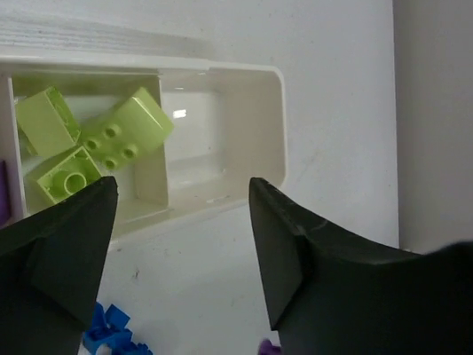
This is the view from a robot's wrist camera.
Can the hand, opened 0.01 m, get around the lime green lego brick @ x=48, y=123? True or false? False.
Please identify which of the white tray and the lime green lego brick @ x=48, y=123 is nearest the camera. lime green lego brick
